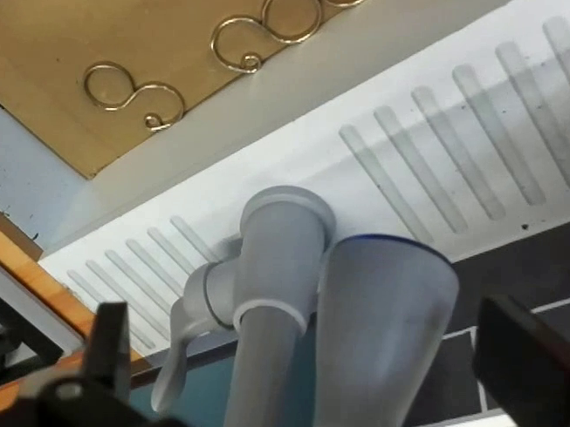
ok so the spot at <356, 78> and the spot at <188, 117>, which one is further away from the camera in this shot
The spot at <188, 117>
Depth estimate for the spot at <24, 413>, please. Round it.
4 inches
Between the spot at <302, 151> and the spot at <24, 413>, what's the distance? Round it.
9 inches
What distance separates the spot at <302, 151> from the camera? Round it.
13 inches
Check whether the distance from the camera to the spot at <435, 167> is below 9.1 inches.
No
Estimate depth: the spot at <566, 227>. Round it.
13 inches
